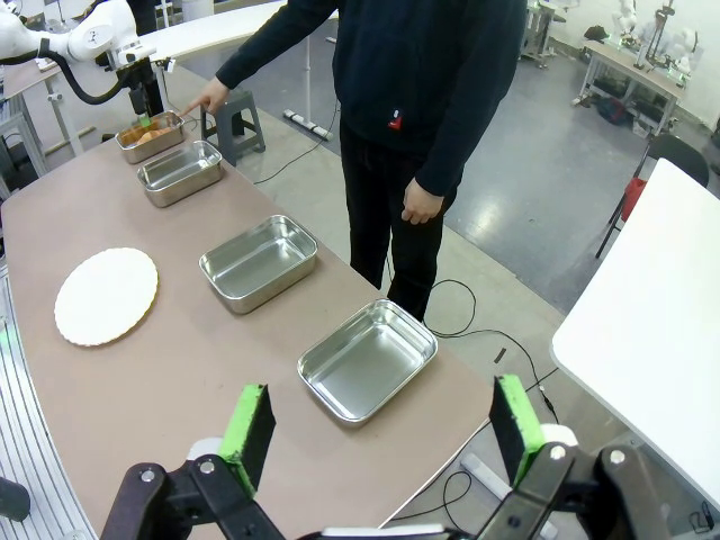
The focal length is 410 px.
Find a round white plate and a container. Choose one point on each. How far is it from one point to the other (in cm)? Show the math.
Round white plate: pixel (106, 295), depth ~ 65.0 cm
Container: pixel (253, 267), depth ~ 71.6 cm
Gap across the image ~ 28.2 cm
Depth gap = 71.6 - 65.0 = 6.6 cm
Straight-line distance = sqrt(gap across the image**2 + depth gap**2) = sqrt(28.2**2 + 6.6**2) = 29.0 cm
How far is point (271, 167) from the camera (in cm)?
242.3
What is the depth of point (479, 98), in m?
0.69
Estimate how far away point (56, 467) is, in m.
0.47
